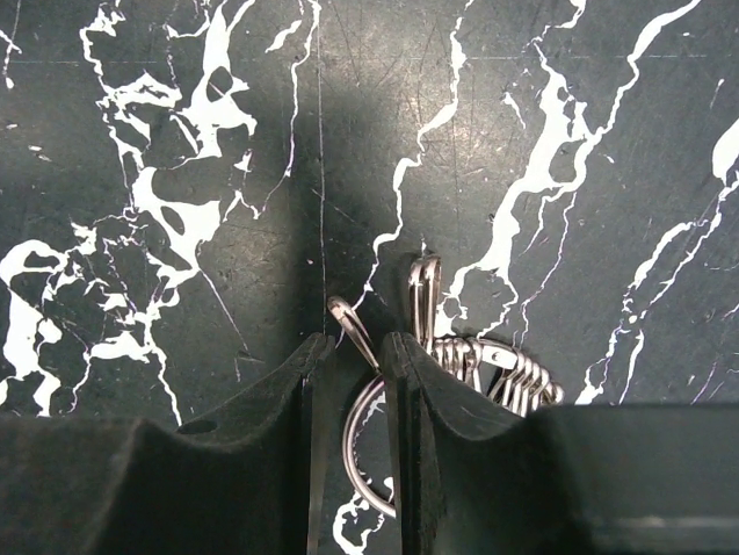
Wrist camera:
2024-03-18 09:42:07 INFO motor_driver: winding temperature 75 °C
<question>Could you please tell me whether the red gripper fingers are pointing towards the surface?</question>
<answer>The gripper fingers are black, not red.</answer>
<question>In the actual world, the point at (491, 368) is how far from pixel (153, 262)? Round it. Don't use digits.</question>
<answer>twelve centimetres</answer>
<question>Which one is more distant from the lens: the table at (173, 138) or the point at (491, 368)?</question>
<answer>the point at (491, 368)</answer>
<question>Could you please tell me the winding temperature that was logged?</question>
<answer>75 °C</answer>
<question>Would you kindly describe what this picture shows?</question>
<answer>A black two-fingered gripper is over a shiny metal ring with several looped metal pieces, on a dark marble-patterned surface with white veins.</answer>
